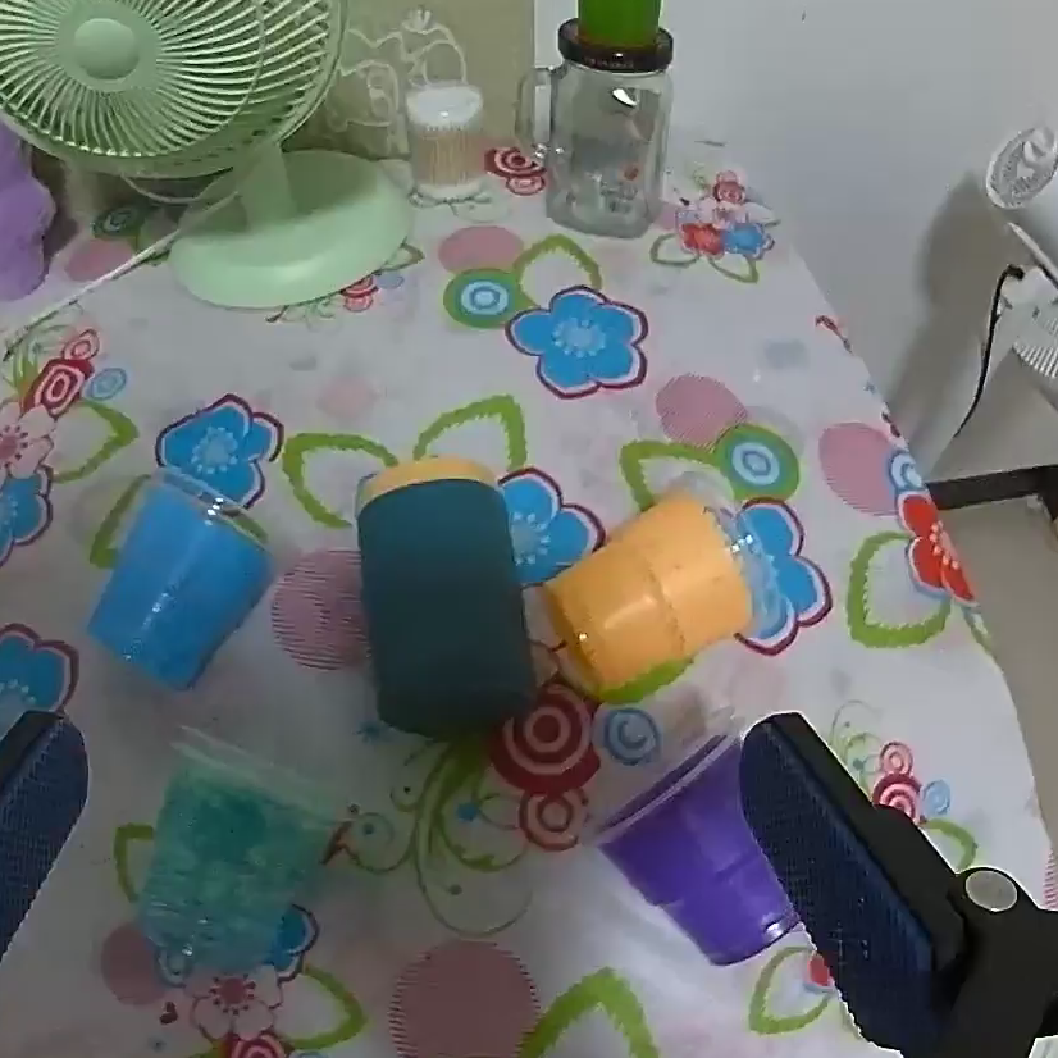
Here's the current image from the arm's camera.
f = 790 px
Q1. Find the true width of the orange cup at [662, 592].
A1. about 7.6 centimeters

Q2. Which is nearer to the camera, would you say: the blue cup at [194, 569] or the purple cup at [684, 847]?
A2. the purple cup

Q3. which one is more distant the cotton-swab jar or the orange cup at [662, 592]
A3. the cotton-swab jar

